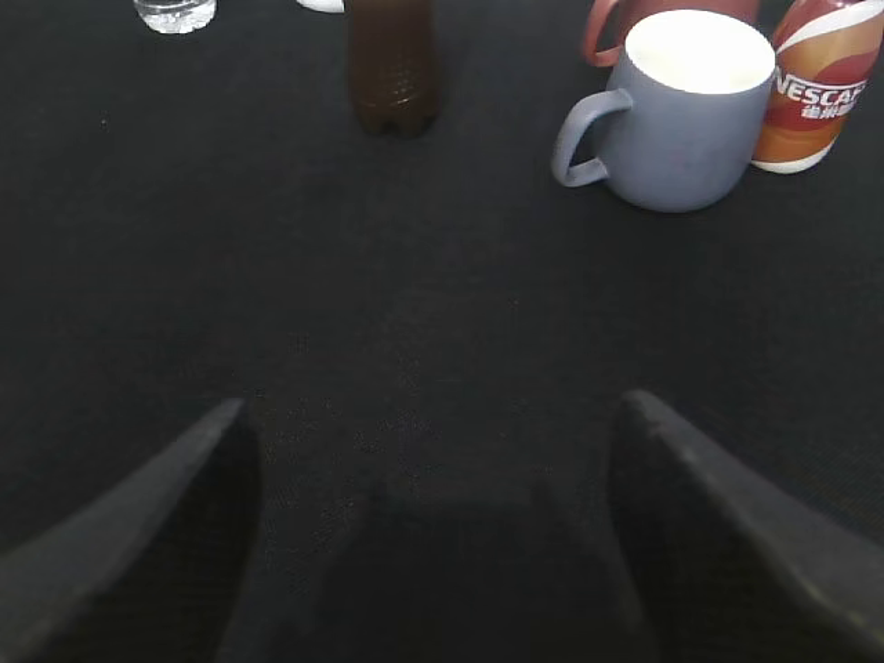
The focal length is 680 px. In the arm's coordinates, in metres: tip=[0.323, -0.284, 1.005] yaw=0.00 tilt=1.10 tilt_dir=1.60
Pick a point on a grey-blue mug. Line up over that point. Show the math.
Grey-blue mug: pixel (677, 111)
Going straight down, the gripper lands at: (462, 651)
Offset right in the picture: about 0.112 m
Offset up in the picture: about 0.216 m
Picture right, in the arm's axes = (cos(yaw), sin(yaw)) = (cos(0.00), sin(0.00)) = (1.000, 0.000)
Picture up, in the arm's axes = (-sin(yaw), cos(yaw)) = (0.000, 1.000)
Move = offset right * picture right + offset up * picture up = 0.112 * (1.000, 0.000) + 0.216 * (0.000, 1.000) = (0.112, 0.216) m
Goal = tip + move = (0.323, -0.284) + (0.112, 0.216) = (0.435, -0.068) m
Length of the move = sqrt(0.112^2 + 0.216^2) = 0.243 m
Lined up already (within 0.02 m)? 0.243 >= 0.02, so no
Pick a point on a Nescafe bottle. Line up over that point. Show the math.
Nescafe bottle: pixel (818, 91)
Going straight down, the gripper lands at: (462, 651)
Offset right in the picture: about 0.194 m
Offset up in the picture: about 0.245 m
Picture right, in the arm's axes = (cos(yaw), sin(yaw)) = (cos(0.00), sin(0.00)) = (1.000, 0.000)
Picture up, in the arm's axes = (-sin(yaw), cos(yaw)) = (0.000, 1.000)
Move = offset right * picture right + offset up * picture up = 0.194 * (1.000, 0.000) + 0.245 * (0.000, 1.000) = (0.194, 0.245) m
Goal = tip + move = (0.323, -0.284) + (0.194, 0.245) = (0.517, -0.039) m
Length of the move = sqrt(0.194^2 + 0.245^2) = 0.313 m
Lined up already (within 0.02 m)? 0.313 >= 0.02, so no
